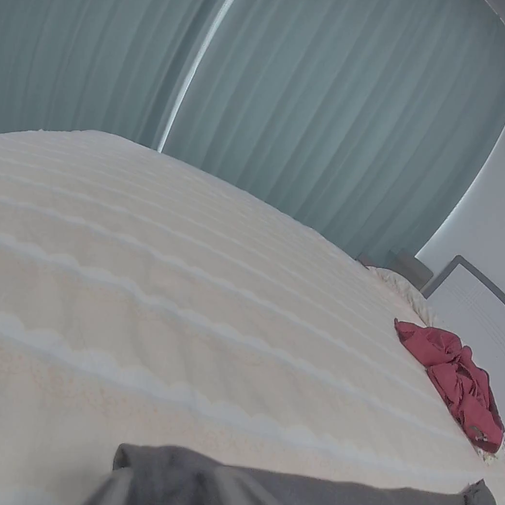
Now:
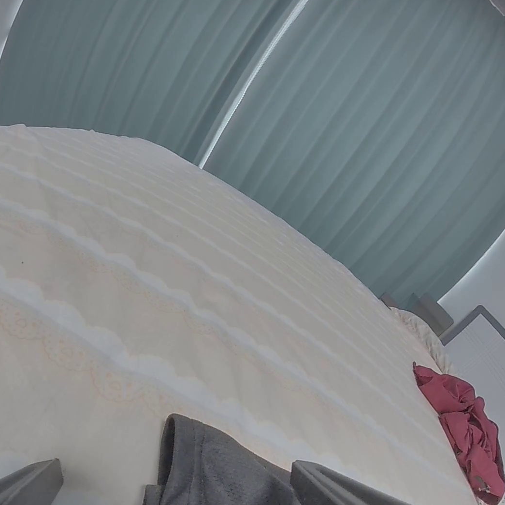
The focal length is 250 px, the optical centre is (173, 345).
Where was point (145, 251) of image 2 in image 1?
[88, 245]
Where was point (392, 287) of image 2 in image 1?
[368, 246]
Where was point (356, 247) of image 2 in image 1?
[326, 210]
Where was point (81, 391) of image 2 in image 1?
[21, 395]
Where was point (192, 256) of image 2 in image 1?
[140, 242]
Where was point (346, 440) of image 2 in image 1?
[318, 408]
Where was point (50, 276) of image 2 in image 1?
out of view
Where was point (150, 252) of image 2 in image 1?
[94, 245]
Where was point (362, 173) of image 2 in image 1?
[324, 136]
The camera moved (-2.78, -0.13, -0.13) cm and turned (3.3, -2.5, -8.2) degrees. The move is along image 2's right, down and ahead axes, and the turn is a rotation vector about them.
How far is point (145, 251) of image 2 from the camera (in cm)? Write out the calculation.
Same point in image 1: (88, 245)
Lens distortion: too large to triangulate
Depth by eye ≈ 21.5 cm
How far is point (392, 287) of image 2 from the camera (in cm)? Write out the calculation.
Same point in image 1: (368, 246)
Lens distortion: too large to triangulate
Depth by eye ≈ 123.9 cm
